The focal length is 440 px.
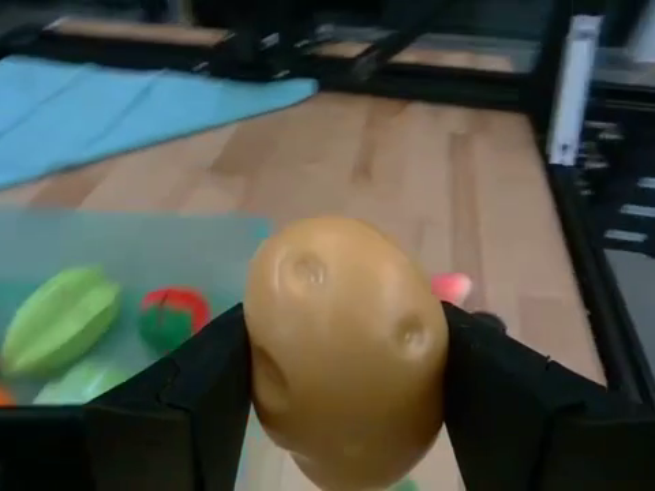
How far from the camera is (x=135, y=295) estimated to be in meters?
0.31

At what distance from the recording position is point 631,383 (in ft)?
0.92

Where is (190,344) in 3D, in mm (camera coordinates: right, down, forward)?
(-25, 18, 80)

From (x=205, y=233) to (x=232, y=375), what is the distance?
296 millimetres

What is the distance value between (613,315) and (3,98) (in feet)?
2.20

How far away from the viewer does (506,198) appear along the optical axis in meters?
0.42

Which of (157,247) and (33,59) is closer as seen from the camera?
(157,247)

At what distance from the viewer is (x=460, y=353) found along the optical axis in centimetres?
9.0

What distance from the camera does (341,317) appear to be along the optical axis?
0.08 meters

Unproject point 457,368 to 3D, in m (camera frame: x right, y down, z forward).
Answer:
(0.026, 0.025, 0.090)

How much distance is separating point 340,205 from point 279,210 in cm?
5.6

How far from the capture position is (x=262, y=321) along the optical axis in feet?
0.27

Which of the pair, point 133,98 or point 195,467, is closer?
point 195,467

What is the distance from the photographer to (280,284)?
0.08 metres

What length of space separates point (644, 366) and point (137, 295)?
345 millimetres

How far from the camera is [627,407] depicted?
63mm

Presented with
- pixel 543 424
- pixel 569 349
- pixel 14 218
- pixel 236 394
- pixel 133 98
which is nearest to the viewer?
pixel 543 424
